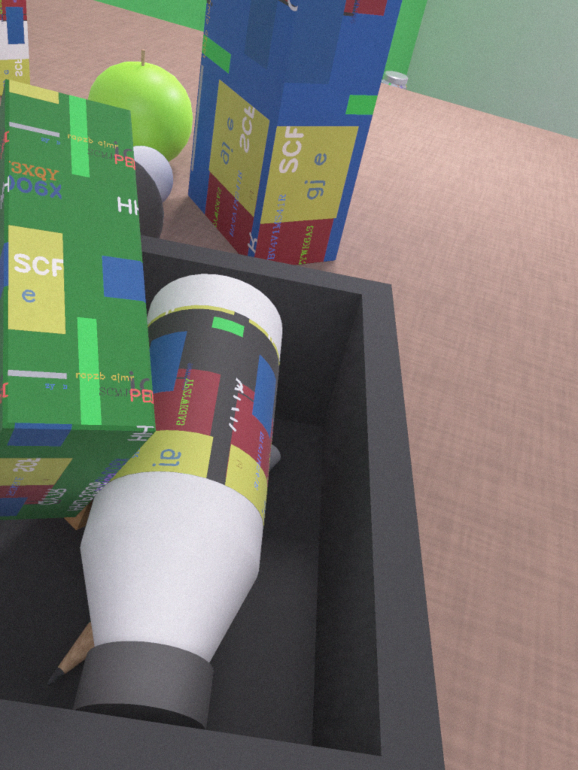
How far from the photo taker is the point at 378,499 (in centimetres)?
18.5

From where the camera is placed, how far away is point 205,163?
45.1cm

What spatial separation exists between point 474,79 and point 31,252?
352.1 cm

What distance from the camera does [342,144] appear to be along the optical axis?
1.294ft

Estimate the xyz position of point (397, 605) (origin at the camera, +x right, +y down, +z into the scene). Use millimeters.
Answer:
(25, 52, 160)

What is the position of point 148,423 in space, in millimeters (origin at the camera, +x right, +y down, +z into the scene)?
(-29, 8, 139)

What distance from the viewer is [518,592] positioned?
0.875 ft

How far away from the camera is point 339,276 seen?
0.28m

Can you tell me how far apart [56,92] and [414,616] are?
0.489 ft

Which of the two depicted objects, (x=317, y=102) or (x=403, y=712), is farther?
(x=317, y=102)

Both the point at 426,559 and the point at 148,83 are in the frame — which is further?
the point at 148,83

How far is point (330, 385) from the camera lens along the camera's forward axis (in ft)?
0.98

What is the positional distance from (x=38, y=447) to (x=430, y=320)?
31.1 cm

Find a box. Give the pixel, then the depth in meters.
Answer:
(68, 302), 0.142 meters

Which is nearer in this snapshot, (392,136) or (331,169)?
(331,169)

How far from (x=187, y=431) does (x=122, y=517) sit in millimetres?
28

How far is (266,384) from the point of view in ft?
0.68

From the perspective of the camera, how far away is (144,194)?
0.35 metres
